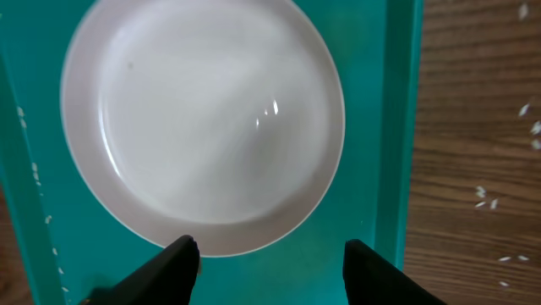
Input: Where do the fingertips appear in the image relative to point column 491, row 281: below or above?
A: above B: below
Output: A: above
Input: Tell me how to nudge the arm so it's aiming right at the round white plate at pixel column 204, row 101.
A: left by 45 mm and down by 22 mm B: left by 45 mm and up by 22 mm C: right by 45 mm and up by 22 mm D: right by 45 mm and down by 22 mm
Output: B: left by 45 mm and up by 22 mm
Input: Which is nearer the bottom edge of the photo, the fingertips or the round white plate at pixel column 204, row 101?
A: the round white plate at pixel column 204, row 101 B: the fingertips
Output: B: the fingertips
